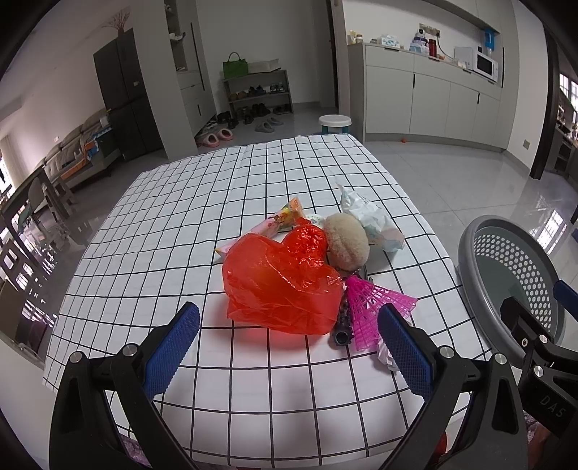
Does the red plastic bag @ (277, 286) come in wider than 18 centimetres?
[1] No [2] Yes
1
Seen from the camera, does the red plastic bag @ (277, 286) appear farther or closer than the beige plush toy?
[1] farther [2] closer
2
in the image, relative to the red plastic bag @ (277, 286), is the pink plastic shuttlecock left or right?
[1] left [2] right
2
